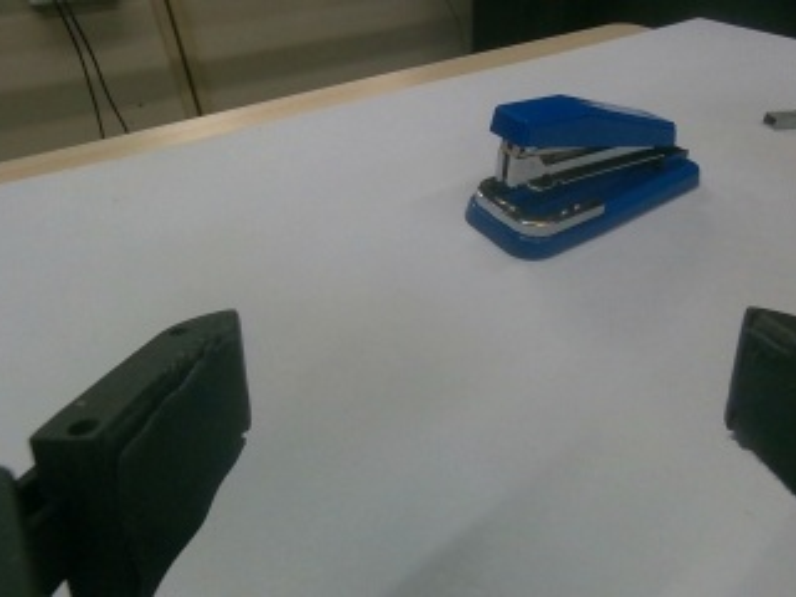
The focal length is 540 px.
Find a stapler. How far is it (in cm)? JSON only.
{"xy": [580, 172], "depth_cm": 26.4}
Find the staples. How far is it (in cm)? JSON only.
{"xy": [787, 118], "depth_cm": 36.0}
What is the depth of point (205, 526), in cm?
15.7
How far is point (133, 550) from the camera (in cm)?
6.2
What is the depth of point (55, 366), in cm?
20.6
